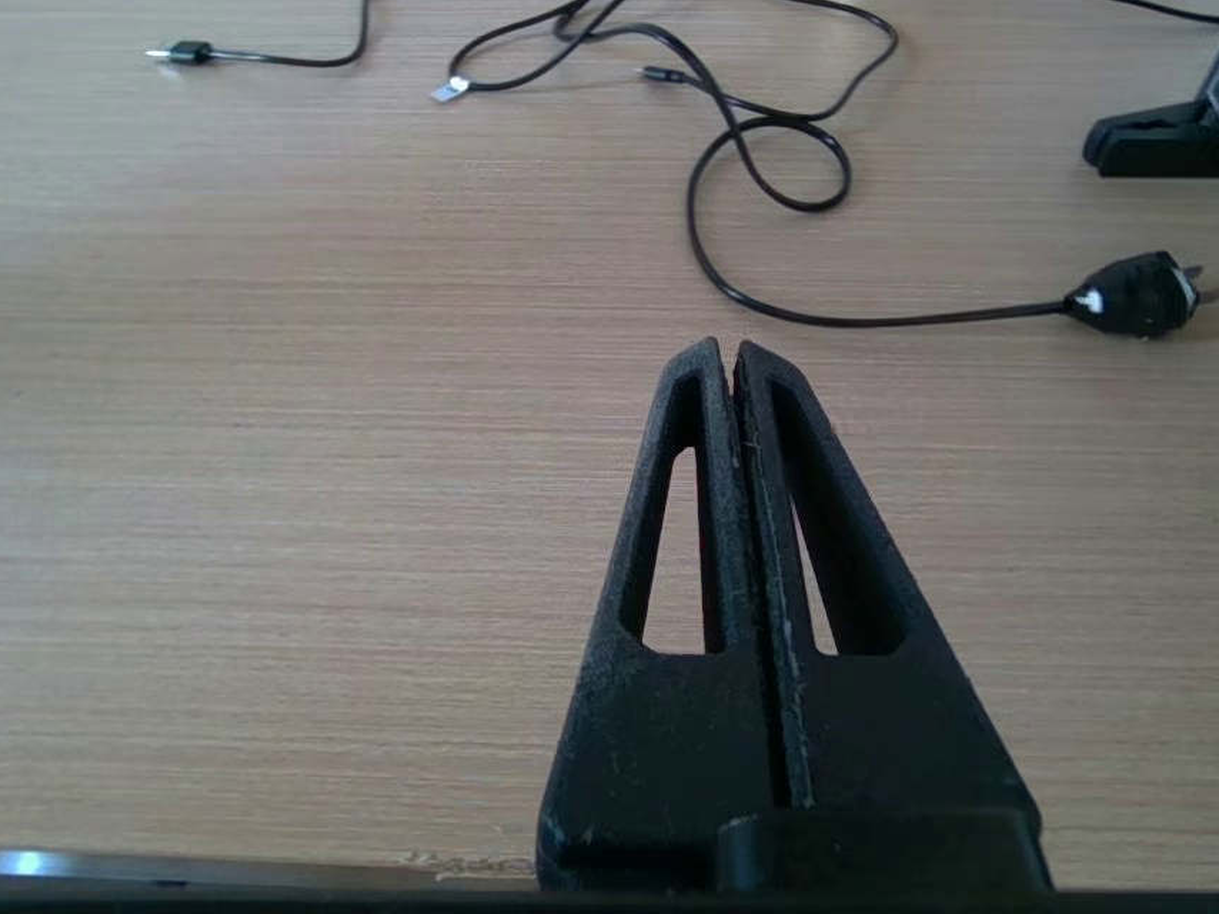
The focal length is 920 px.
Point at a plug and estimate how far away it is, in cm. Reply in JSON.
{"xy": [1139, 297], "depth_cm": 33.8}
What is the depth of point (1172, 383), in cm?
33.7
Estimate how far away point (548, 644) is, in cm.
27.8
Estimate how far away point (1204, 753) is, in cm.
25.9
